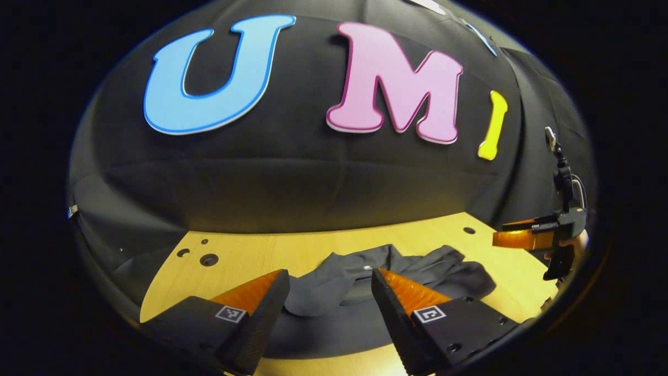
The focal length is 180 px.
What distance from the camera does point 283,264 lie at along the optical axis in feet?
1.197

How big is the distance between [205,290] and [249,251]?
0.174 meters

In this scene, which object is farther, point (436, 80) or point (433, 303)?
point (436, 80)

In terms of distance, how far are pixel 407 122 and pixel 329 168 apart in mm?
209

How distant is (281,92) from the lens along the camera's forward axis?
26.7cm

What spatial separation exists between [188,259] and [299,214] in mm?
341

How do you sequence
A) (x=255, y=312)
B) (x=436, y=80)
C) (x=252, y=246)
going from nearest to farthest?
1. (x=255, y=312)
2. (x=436, y=80)
3. (x=252, y=246)

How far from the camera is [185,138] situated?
25.0cm

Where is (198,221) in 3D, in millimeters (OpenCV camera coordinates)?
(-381, 104, 386)

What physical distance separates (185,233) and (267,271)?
0.335 metres

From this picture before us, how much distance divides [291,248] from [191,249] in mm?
297

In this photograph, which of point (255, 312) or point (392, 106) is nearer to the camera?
point (255, 312)

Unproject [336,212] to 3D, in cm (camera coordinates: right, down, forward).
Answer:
(0.6, 7.4, 46.1)

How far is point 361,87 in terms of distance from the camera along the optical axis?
0.943 ft

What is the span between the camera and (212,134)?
10.62 inches

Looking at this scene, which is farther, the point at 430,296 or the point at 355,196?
the point at 355,196

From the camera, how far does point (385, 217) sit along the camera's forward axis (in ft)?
1.686

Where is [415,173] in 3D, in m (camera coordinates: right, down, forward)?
(0.215, -0.044, 0.430)

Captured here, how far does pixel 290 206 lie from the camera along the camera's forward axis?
418 mm

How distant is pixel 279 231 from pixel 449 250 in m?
0.474

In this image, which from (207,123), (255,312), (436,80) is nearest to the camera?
(255,312)

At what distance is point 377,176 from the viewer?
0.418m

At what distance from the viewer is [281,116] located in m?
0.292
